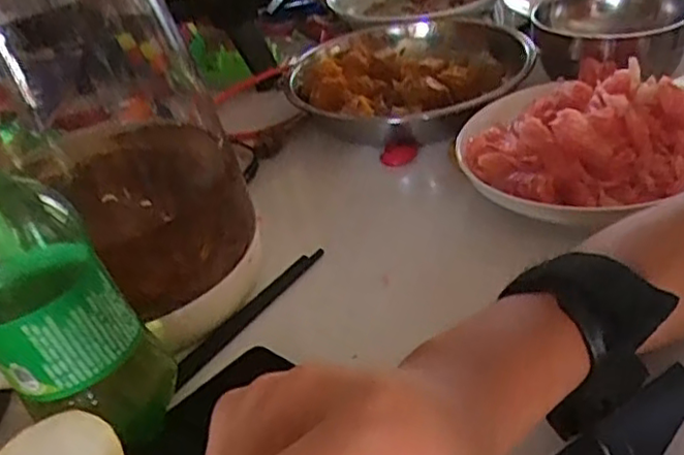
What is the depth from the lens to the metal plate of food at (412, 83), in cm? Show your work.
Edge pixels: (285, 94), (535, 66)
True size parallel to the image plane ≈ 21.9 cm
Size in the image = √((535 − 285)² + (94 − 66)²) = 252 px
Focal length ≈ 670 px
Distance from the camera = focal length × true size ÷ size in the image = 670 × 21.9 ÷ 252 = 58.2 cm
